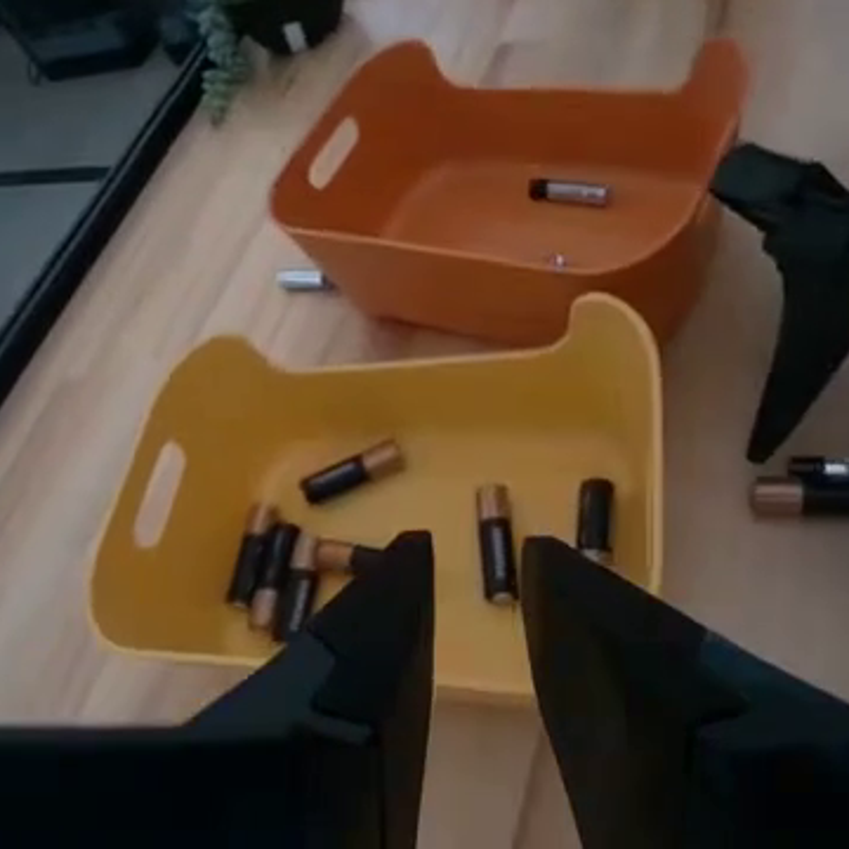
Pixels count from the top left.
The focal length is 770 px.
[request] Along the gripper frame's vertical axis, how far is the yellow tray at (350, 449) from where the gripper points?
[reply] 7.7 cm down
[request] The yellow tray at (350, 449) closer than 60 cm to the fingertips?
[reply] yes
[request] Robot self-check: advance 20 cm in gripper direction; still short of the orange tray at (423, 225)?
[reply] yes
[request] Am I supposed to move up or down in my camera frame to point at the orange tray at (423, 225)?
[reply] up
